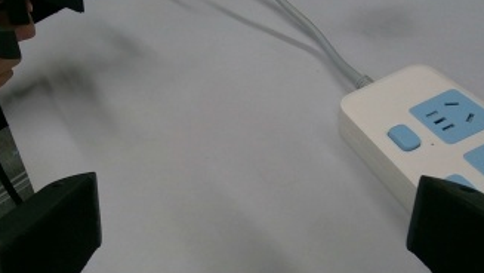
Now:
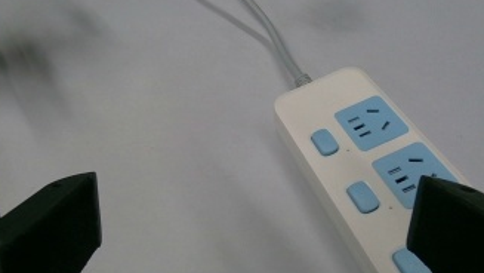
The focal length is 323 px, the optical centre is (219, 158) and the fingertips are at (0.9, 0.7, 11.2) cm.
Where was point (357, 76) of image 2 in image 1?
[426, 72]
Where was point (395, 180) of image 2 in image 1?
out of view
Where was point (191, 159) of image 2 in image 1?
[250, 167]
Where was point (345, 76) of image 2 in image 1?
[413, 73]
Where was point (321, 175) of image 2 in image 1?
[407, 171]
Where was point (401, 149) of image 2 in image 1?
out of view
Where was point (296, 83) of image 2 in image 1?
[357, 85]
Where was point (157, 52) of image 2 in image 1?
[202, 68]
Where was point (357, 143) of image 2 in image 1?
[441, 136]
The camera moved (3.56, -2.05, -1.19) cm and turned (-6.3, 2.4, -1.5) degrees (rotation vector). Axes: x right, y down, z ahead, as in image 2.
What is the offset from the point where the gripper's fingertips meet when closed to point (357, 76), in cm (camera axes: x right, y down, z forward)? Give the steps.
Same point in image 1: (426, 72)
Lens distortion: small
Without the rotation = (426, 72) rotated by (6.3, -2.4, 1.5) degrees = (417, 41)
Shift in x = 417 - 357 = 60 px
Pixels from centre = 417 - 219 = 198 px
Depth = (focal length * move right - pixels from centre * move ahead) / shift = (323 * 3.56 - 198 * (-1.19)) / 60 = (1149.88 - (-235.62)) / 60 = 1385.5 / 60 = 23.1 cm
Right of the camera = (x - centre x) * depth / focal length = (357 - 219) * 23.1 / 323 = 9.9 cm
Down from the camera = (y - centre y) * depth / focal length = (76 - 158) * 23.1 / 323 = -5.9 cm
Offset = (right, down, depth) - fingertips = (9.9, -5.9, 23.1) - (0.9, 0.7, 11.2) = (9.0, -6.6, 11.9) cm
Between the fingers? no
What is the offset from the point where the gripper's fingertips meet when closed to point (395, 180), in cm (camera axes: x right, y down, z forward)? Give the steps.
Same point in image 1: out of view, so can't triangulate
Depth ≈ 18.3 cm
Right of the camera = (x - centre x) * depth / focal length = (395 - 219) * 18.3 / 323 = 10.0 cm
Down from the camera = (y - centre y) * depth / focal length = (180 - 158) * 18.3 / 323 = 1.2 cm
Offset = (right, down, depth) - fingertips = (10.0, 1.2, 18.3) - (0.9, 0.7, 11.2) = (9.1, 0.5, 7.1) cm
Between the fingers? no
